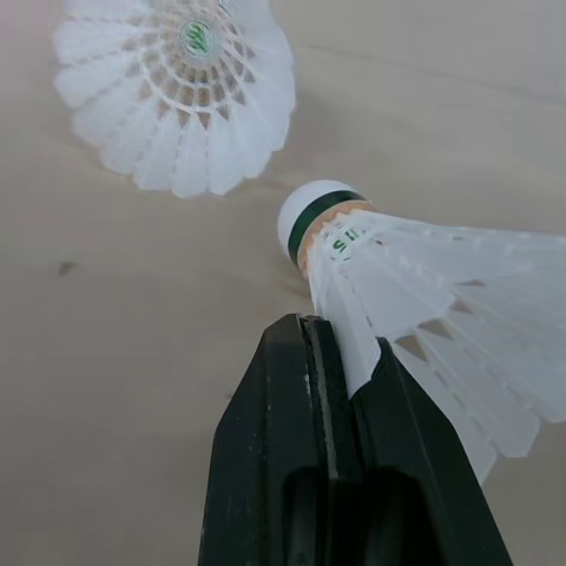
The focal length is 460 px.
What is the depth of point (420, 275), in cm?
10.7
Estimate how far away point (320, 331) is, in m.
0.078
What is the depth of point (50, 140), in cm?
13.9
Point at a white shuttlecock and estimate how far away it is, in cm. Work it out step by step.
Pixel: (178, 87)
Edge pixels: (63, 98), (294, 98)
Size in the image = 294 - 63 = 231 px
Physical size ≈ 7.0 cm
Distance from the camera = focal length * physical size / size in the image = 460 * 7.0 / 231 = 13.9 cm
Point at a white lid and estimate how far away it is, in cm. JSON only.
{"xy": [307, 193], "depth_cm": 12.3}
